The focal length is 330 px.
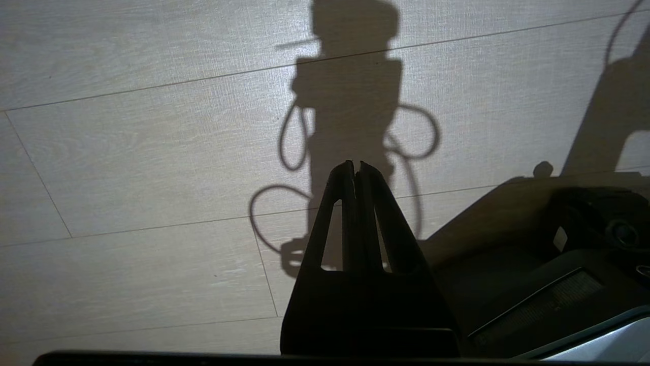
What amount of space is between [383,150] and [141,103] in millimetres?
320

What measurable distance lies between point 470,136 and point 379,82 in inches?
5.57

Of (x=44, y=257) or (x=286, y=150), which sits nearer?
(x=286, y=150)

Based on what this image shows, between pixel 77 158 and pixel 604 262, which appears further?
pixel 77 158

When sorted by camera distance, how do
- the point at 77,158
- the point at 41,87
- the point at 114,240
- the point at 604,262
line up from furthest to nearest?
1. the point at 114,240
2. the point at 77,158
3. the point at 41,87
4. the point at 604,262

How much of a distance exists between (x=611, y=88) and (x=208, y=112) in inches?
19.81

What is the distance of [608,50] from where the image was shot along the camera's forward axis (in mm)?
387

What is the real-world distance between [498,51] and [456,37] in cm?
5.4

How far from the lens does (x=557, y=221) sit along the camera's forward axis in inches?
16.57

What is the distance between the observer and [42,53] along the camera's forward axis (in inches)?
15.83

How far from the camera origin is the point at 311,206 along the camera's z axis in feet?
1.56

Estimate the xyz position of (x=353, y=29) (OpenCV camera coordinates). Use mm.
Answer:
(33, -183, 384)

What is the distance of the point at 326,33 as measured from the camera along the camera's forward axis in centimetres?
38.6

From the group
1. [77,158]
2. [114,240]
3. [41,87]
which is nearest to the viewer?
[41,87]

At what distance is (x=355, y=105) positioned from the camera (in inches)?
16.50

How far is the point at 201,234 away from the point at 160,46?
10.29 inches

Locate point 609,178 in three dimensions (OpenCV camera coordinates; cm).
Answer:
(39.0, -1.2, 45.1)

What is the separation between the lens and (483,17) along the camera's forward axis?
376 millimetres

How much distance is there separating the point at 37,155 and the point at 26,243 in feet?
0.53

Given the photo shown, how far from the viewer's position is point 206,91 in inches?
16.35

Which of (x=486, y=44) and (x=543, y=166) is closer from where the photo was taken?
(x=486, y=44)

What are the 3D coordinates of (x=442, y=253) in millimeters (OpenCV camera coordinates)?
(178, 100, 502)

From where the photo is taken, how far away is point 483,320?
0.32 m
